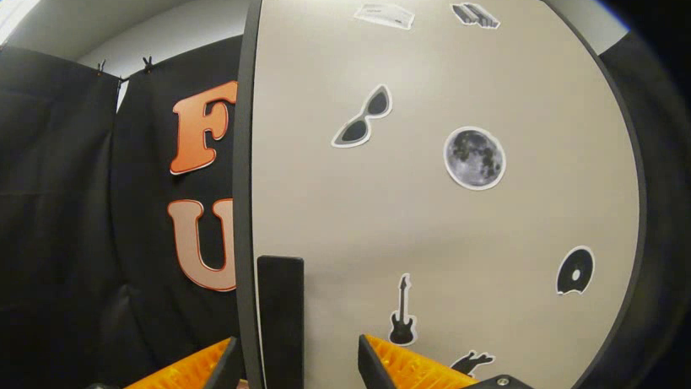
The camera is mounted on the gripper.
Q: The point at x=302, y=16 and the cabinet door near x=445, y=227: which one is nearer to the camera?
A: the cabinet door near x=445, y=227
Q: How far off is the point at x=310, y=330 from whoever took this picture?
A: about 18.4cm
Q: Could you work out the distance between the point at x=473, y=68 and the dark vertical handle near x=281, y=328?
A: about 26.5cm
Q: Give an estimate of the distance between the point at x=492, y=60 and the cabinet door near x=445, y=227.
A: about 16.4cm
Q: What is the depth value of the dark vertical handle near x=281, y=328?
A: about 16.1cm
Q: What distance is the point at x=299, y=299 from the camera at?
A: about 15.9cm
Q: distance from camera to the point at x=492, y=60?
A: about 17.7cm
